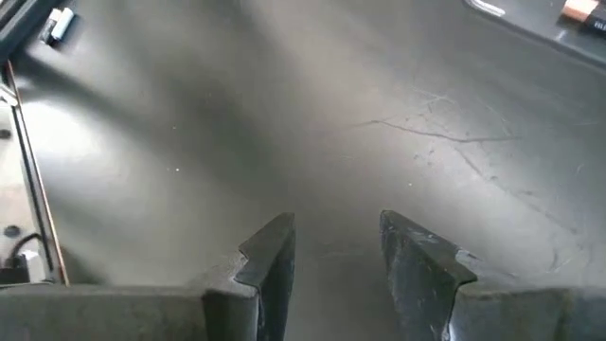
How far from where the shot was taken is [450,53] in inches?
7.88

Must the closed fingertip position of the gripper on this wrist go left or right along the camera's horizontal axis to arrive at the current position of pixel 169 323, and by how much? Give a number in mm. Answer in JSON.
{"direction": "left", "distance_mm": 27}

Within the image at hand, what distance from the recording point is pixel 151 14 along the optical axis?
34.9cm

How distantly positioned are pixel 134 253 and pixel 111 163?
3.97 inches

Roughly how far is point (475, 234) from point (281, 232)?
12.7cm

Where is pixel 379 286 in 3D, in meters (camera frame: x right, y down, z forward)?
(0.043, 0.065, 0.176)

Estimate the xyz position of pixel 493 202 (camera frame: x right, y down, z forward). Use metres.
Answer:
(0.104, 0.016, 0.166)

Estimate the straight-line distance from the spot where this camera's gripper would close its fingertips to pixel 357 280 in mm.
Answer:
88

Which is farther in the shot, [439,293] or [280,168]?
[280,168]

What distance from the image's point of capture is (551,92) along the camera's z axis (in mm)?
171

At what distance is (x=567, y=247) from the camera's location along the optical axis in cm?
14.8

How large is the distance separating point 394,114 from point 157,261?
0.21m

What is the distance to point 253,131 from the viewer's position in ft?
0.80

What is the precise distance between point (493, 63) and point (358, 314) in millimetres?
172

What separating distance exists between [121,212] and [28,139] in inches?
8.38

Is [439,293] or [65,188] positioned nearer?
[439,293]

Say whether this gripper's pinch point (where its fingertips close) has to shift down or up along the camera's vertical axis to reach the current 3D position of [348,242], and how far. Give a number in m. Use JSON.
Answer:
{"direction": "down", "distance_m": 0.024}

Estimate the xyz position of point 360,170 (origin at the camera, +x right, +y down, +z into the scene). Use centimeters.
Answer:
(3.7, -0.2, 20.1)

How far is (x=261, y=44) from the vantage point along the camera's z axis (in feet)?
0.88

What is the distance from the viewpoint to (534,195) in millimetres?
160

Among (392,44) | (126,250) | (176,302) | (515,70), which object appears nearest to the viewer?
(176,302)

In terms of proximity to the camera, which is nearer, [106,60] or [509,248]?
[509,248]

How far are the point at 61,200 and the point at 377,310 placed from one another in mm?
330

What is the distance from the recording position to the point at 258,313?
0.06 meters

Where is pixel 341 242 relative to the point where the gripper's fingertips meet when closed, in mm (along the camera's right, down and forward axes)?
(13, 25, 83)

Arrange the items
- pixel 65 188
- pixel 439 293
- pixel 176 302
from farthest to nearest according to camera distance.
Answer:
pixel 65 188 → pixel 439 293 → pixel 176 302

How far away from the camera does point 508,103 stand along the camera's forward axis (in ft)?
0.58
